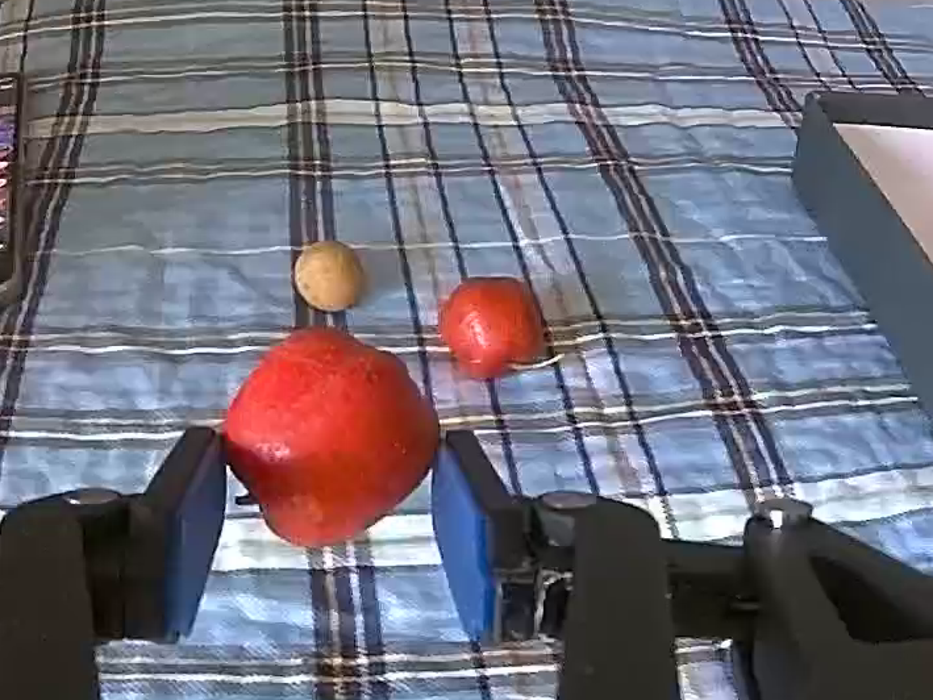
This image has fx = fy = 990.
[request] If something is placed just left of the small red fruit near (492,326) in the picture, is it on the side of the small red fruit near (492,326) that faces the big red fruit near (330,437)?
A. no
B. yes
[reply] B. yes
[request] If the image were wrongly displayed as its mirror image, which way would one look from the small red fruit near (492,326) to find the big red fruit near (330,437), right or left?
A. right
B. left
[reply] A. right
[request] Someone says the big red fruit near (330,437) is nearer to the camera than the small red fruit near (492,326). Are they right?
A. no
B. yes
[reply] B. yes
